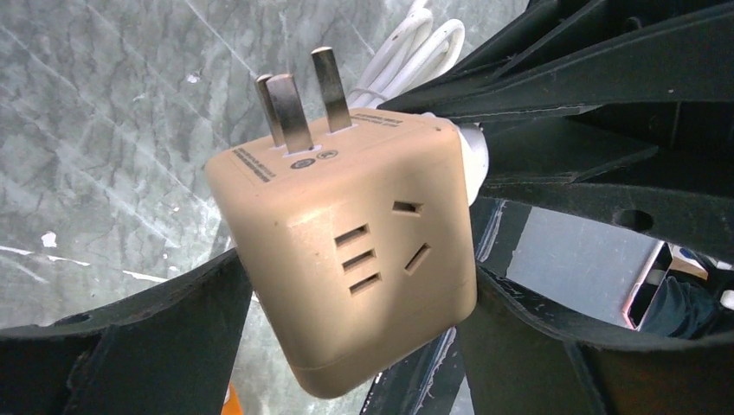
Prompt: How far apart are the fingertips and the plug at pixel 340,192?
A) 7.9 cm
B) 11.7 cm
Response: A

